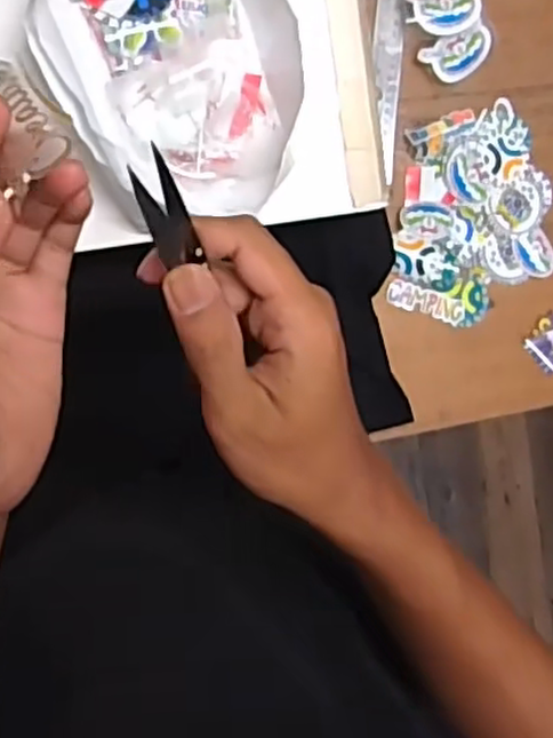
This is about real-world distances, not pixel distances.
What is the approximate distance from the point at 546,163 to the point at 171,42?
410 millimetres

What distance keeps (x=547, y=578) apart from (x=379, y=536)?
1505 mm

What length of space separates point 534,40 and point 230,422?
0.61 meters

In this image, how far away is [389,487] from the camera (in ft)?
1.18

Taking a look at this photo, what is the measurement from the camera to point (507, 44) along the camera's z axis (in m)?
0.73

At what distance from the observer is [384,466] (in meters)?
0.36

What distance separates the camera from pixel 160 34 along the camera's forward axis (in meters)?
0.50

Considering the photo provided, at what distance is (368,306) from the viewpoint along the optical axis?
2.359 ft

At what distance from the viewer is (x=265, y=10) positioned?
0.51 m

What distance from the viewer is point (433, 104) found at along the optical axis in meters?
0.73

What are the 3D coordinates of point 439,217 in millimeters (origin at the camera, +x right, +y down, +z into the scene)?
(151, -141, 735)

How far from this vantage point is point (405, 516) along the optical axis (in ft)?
1.17

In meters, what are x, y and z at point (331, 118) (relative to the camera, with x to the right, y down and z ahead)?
(0.039, -0.175, 0.547)

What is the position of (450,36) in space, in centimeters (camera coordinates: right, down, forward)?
(15.7, -30.1, 70.7)

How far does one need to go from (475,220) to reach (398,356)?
0.15m

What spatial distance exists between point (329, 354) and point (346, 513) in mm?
70

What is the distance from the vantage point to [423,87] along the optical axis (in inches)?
28.37

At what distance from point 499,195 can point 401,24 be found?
17.9cm
